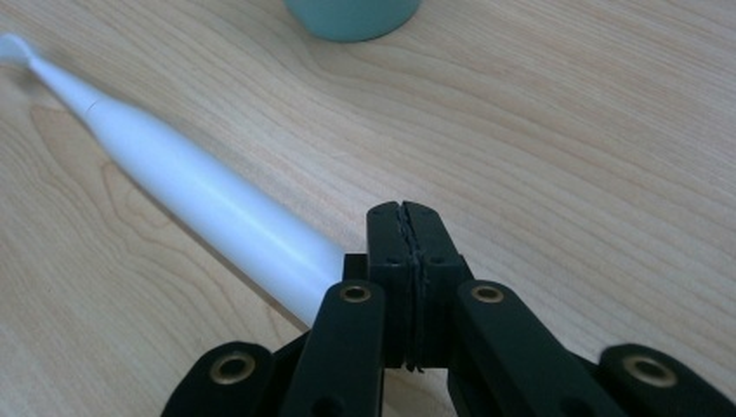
From where this photo was taken, how far away is the teal mug seen at x=351, y=18? No need to be exact. Answer: 17 centimeters from the camera.
What is the distance between the camera and the white electric toothbrush seen at x=200, y=200? No need to be exact. Answer: It's about 14 centimeters away.
Is point x=441, y=383 less than 30 centimeters out from the lens? (Y/N) Answer: Y.
Depth of point x=315, y=66 from the viewer? No need to be exact. Answer: I'd estimate 17 centimeters.
Between point x=164, y=101 and point x=674, y=268, which is nearer the lens? Answer: Point x=674, y=268 is the nearer one.
How far back from the lens is point x=657, y=134? No need to be exact. Answer: I'd say 15 centimeters.
How far is the teal mug seen at x=351, y=18 away from the white electric toothbrush seen at x=200, y=200? No need to be exact. Answer: 10 centimeters
How far away does point x=262, y=178 sit from the point where this was shot? No need to be exact. Answer: The camera is 15 centimeters from point x=262, y=178.
